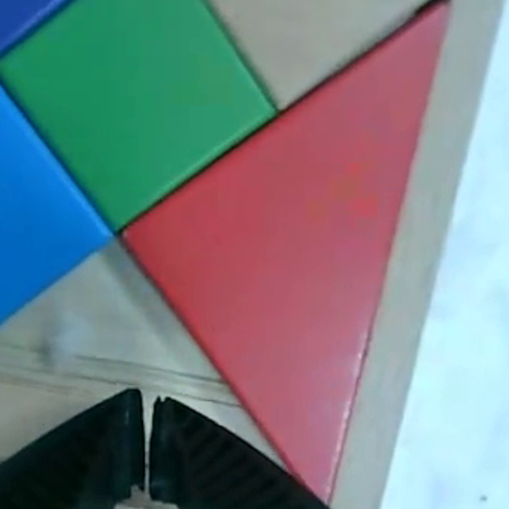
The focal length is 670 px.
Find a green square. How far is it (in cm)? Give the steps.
Pixel: (136, 85)
Endpoints: (74, 0), (200, 169)
Size in the image = √((200 - 74)² + (169 - 0)²) = 211 px
True size ≈ 3.8 cm
Depth = focal length × true size / size in the image = 670 × 3.8 / 211 = 12.1 cm
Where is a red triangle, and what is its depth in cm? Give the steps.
Pixel: (269, 250)
Endpoints: (172, 196), (389, 251)
Size in the image = √((389 - 172)² + (251 - 196)²) = 224 px
True size ≈ 4.6 cm
Depth = focal length × true size / size in the image = 670 × 4.6 / 224 = 13.8 cm
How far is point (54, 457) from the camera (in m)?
0.111
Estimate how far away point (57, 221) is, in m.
0.132
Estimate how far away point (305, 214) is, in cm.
13.5
